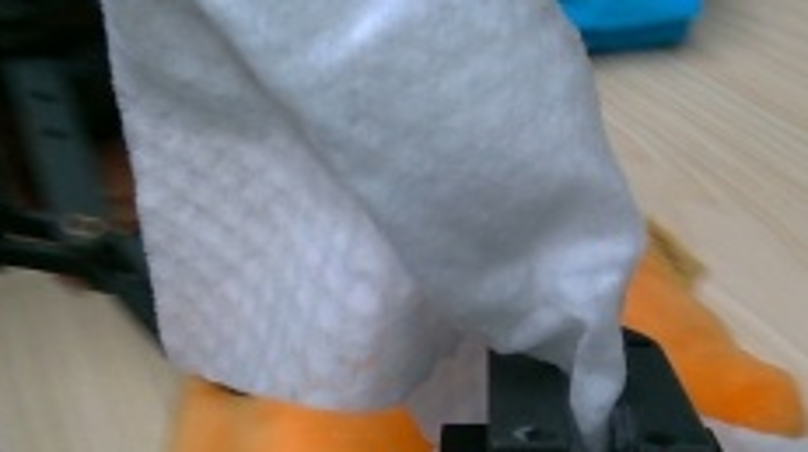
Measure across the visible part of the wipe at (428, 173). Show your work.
Real span ≈ 6.0 cm
Edges: (138, 173), (617, 173)
Apparent span = 617 − 138 = 479 px
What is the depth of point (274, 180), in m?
0.094
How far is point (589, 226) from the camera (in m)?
0.087
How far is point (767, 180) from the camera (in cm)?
28.8
